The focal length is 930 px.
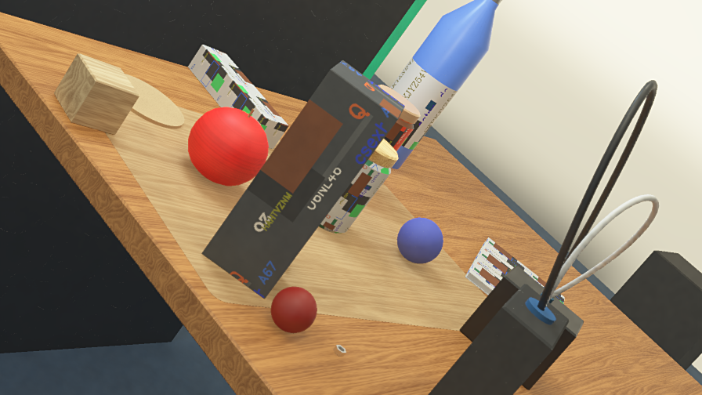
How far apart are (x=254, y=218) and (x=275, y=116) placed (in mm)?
376

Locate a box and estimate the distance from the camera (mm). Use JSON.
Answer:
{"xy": [236, 90], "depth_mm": 1170}

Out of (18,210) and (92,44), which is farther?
(18,210)

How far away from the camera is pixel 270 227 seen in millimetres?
804

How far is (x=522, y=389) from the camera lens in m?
1.025

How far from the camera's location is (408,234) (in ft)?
3.664

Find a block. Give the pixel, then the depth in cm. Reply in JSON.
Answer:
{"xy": [95, 94], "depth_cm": 87.0}

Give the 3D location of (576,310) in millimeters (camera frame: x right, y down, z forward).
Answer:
(348, 175, 1432)

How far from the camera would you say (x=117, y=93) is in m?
0.883

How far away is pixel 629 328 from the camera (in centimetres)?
154.4

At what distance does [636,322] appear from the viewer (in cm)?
272.2

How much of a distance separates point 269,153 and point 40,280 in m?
0.771

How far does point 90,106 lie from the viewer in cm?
87.6

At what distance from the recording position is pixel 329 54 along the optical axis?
1835 mm

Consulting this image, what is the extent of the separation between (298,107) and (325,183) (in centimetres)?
63.9

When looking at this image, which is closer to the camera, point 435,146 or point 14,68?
point 14,68

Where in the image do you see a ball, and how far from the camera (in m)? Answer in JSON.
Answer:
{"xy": [294, 309], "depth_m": 0.775}

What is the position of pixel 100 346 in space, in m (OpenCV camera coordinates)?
(-0.541, 0.321, 2.003)

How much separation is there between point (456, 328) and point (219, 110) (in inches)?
14.32
